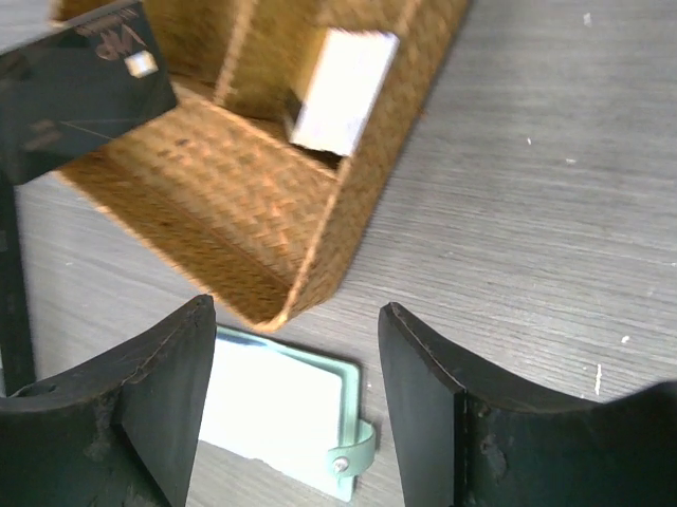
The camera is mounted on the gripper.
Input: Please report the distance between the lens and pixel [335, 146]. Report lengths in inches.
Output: 8.3 inches
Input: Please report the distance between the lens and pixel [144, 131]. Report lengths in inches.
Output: 14.1 inches
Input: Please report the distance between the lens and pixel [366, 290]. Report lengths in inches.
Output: 11.6 inches
